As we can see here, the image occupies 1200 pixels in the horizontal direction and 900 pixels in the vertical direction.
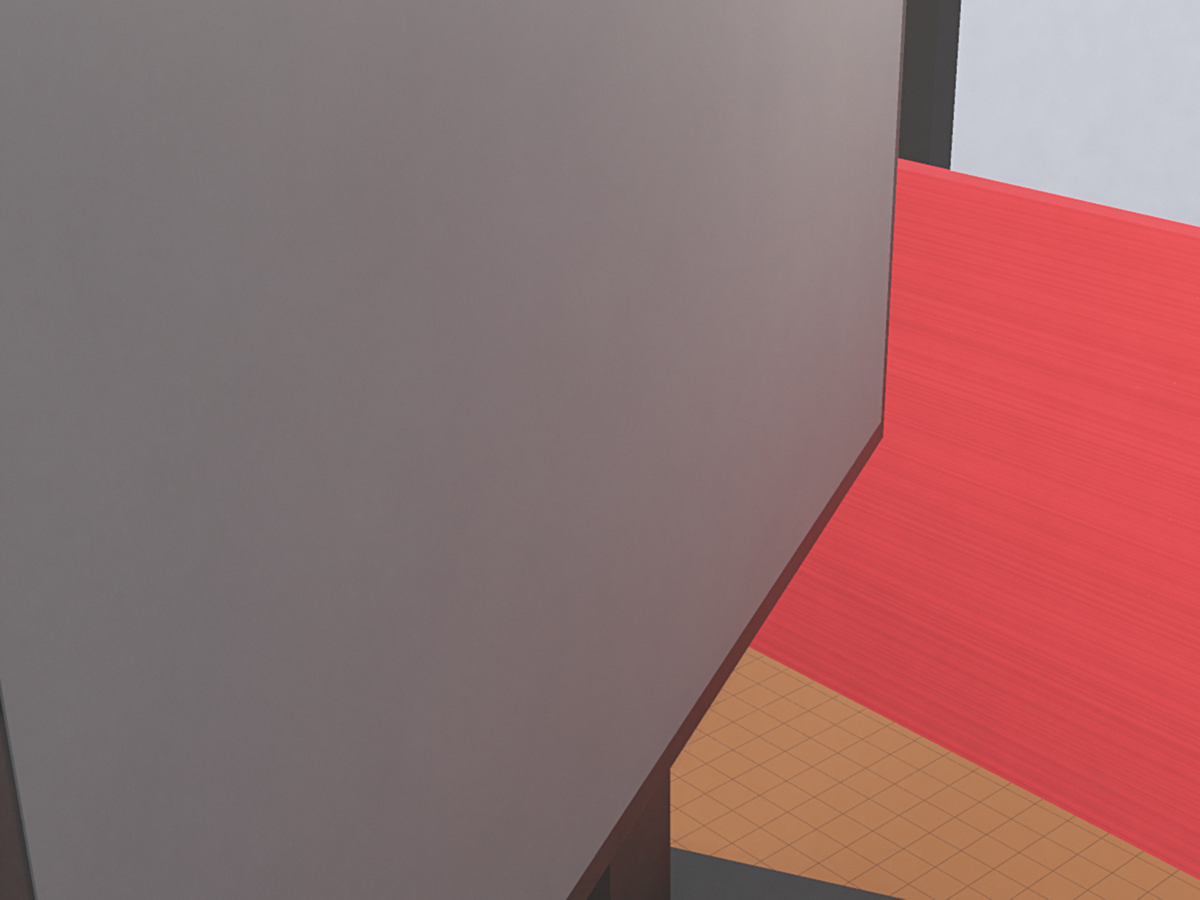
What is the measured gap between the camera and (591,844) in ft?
1.61

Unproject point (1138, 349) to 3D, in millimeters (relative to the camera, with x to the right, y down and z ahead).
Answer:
(323, -60, 1061)

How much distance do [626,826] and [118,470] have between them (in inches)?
11.37

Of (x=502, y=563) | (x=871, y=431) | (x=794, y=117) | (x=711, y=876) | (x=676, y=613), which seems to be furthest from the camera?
(x=871, y=431)

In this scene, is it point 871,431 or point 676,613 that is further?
point 871,431

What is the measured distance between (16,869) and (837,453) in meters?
0.49

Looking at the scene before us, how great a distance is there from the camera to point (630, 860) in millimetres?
559

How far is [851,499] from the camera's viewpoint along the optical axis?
4.208ft

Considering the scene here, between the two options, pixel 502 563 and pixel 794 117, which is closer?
pixel 502 563

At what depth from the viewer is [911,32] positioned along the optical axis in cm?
283.0

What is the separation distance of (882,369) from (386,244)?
46.8 centimetres

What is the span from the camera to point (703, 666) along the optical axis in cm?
57.0

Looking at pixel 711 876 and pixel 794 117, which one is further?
pixel 711 876

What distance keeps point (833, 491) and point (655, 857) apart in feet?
0.62

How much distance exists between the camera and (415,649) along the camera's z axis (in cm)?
36.7

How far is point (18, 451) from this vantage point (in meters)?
0.24

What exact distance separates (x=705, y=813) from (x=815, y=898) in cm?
8.0

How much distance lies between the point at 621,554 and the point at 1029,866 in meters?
0.31

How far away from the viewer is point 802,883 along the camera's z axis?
0.68 m

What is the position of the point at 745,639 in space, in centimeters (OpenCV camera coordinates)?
(5.1, 6.6, 61.7)

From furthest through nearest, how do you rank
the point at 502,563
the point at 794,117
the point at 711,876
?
1. the point at 711,876
2. the point at 794,117
3. the point at 502,563

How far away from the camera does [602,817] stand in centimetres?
49.5

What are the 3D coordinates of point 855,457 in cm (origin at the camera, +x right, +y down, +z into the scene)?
(10.7, 0.3, 74.3)
